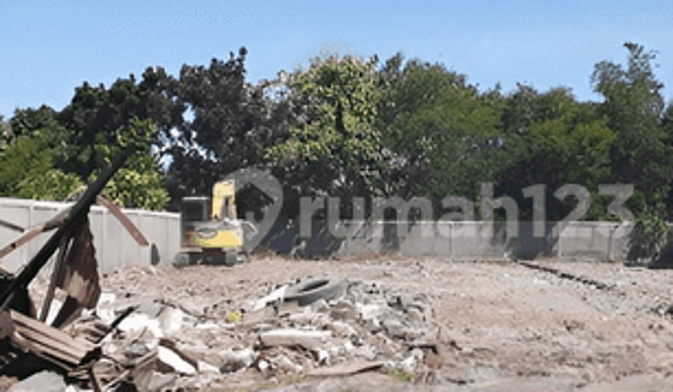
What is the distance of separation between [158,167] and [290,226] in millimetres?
7198

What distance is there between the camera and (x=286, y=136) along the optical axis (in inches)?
2251

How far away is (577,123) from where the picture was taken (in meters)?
64.2

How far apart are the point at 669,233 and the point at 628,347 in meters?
40.9

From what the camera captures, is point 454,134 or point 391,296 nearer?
point 391,296

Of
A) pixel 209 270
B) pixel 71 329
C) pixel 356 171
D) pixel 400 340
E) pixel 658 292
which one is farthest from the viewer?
pixel 356 171

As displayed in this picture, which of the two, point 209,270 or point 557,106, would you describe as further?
point 557,106

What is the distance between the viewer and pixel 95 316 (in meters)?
15.0

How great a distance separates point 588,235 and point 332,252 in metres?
13.2

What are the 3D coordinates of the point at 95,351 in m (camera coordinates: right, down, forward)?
(-2.44, 1.59, 11.63)

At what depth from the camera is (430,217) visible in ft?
191

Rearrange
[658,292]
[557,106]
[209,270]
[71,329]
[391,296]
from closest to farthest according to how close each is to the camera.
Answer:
[71,329], [391,296], [658,292], [209,270], [557,106]

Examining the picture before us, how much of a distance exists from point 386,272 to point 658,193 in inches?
1258

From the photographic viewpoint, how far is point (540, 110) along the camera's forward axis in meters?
67.2

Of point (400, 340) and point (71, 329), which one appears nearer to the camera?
point (71, 329)

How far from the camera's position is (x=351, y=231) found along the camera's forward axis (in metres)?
55.8

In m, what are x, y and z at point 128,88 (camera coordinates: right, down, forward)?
(-10.55, -5.47, 58.29)

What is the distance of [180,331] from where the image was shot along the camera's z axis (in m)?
15.0

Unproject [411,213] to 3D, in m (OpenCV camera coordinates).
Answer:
(3.87, 0.91, 57.56)

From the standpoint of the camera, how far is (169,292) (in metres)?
25.1

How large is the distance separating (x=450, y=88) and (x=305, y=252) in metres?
13.8

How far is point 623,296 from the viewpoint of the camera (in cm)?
2811

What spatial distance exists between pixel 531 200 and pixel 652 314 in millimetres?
39222
